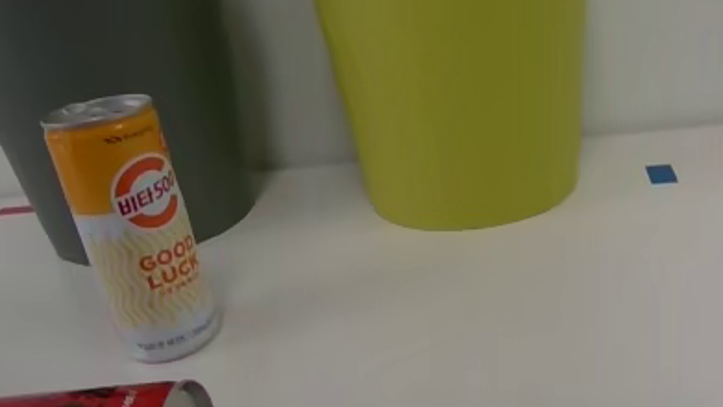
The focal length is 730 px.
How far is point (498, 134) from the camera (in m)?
0.465
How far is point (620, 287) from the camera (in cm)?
40.0
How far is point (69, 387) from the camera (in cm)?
38.2
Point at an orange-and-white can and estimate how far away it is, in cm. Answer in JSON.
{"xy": [117, 172], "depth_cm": 34.3}
